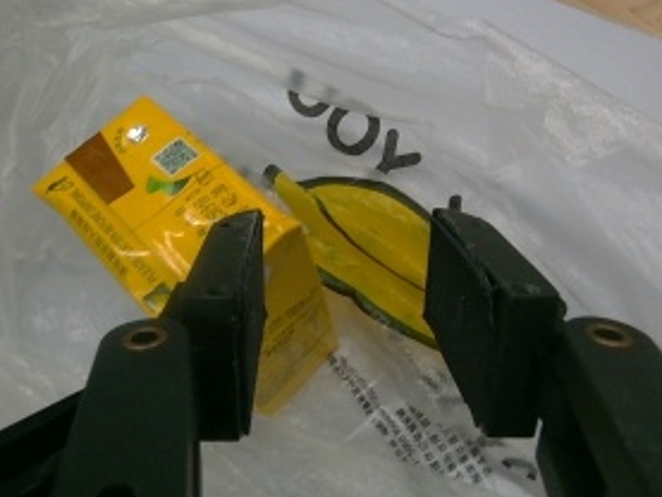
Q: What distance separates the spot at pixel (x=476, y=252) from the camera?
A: 9.0 cm from the camera.
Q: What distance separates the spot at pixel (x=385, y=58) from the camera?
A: 28.7 cm from the camera.
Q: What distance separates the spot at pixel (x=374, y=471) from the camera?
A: 19.1 cm from the camera.
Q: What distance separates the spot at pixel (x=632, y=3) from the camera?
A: 31.5 cm from the camera.
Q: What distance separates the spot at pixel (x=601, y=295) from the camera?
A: 21.3 cm from the camera.
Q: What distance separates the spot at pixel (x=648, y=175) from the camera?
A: 23.7 cm from the camera.
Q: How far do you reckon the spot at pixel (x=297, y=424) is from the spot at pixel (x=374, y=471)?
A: Straight line: 3.4 cm.
